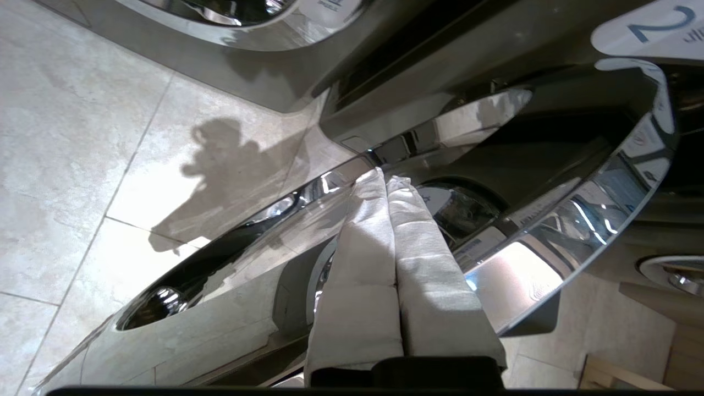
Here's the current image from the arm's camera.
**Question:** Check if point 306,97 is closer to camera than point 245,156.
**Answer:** Yes

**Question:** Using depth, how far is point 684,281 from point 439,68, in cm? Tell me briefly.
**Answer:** Close to 102.6cm.

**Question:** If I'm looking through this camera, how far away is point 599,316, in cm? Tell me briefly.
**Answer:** Roughly 146.3cm from the viewpoint.

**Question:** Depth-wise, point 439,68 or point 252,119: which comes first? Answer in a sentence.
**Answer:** Pretty sure it's point 439,68.

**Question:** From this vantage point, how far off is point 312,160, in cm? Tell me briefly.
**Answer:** Looks like 97.7cm.

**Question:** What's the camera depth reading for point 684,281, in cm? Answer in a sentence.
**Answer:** I'd say 98.2cm.

